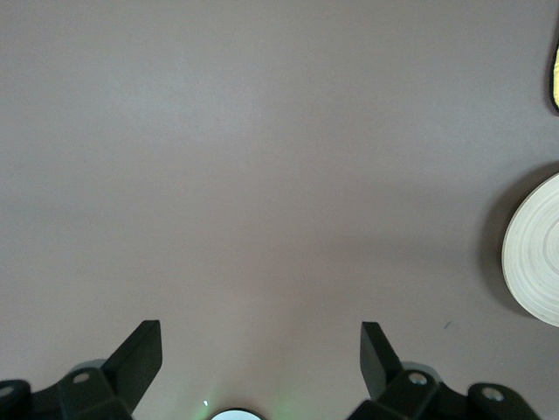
depth from camera for the spot at (377, 234)
Give it in m. Number only. 0.622
What's the depth to the spot at (534, 20)? Give it in m. Number only. 0.538
What's the range from the camera to the spot at (392, 29)? Give it in m. Number only. 0.551
